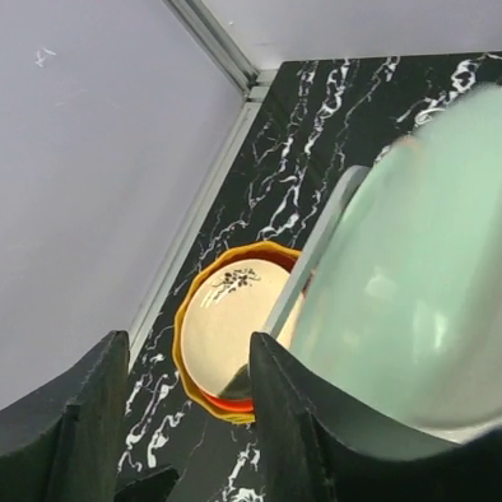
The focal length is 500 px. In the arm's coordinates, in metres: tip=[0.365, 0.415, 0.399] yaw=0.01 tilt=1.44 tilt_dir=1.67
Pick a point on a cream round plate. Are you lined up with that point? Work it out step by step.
Cream round plate: pixel (229, 306)
Going straight down, the gripper lands at: (466, 490)
Error right in the image: about -0.176 m
Error up in the image: about 0.200 m
Image right, in the arm's axes = (cos(yaw), sin(yaw)) = (cos(0.01), sin(0.01)) = (1.000, 0.010)
Image up, in the arm's axes = (-sin(yaw), cos(yaw)) = (-0.010, 1.000)
Move = error right * image right + error up * image up = -0.176 * (1.000, 0.010) + 0.200 * (-0.010, 1.000) = (-0.178, 0.198) m
New position = tip + move = (0.365, 0.415) + (-0.178, 0.198) = (0.187, 0.613) m
Length of the move = sqrt((-0.178)^2 + 0.198^2) = 0.266 m
Lined up (within 0.02 m)? 0.266 >= 0.02, so no
